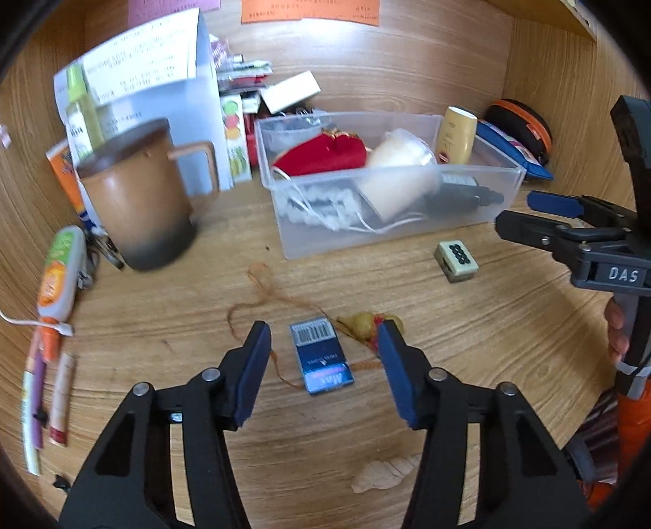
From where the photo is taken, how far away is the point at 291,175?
18.8 centimetres

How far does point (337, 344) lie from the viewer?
0.474 ft

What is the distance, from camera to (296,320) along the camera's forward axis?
164 mm

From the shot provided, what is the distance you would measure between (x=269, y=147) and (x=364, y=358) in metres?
0.26

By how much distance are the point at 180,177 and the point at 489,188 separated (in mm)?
283

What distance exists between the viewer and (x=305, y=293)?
0.590ft

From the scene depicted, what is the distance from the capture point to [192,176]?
256 millimetres

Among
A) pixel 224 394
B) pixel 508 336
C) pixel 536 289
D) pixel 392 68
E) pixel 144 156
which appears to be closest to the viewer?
pixel 224 394

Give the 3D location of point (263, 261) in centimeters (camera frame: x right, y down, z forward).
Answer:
(-5.1, -0.2, 20.1)

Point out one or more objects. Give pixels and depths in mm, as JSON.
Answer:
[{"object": "shell", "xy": [385, 472], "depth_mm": 94}, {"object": "small blue box", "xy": [322, 356], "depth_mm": 139}, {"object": "yellow charm", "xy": [368, 326], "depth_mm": 145}, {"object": "brown lidded mug", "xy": [138, 200], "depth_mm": 142}]

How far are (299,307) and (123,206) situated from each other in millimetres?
153

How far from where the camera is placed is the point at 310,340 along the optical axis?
0.480 ft

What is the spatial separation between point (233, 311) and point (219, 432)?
0.12m

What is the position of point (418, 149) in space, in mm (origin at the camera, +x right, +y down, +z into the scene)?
(73, -89, 173)

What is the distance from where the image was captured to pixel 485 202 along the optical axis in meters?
0.21

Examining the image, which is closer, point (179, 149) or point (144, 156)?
point (144, 156)

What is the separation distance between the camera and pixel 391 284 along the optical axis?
18.6cm

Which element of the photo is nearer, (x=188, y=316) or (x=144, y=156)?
(x=144, y=156)
